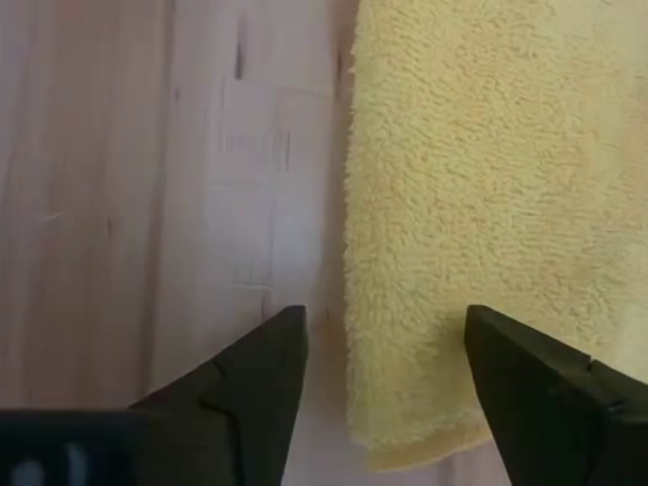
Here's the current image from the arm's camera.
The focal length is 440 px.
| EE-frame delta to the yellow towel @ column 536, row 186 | Right: 4.6 centimetres / up: 2.7 centimetres / forward: 3.2 centimetres |
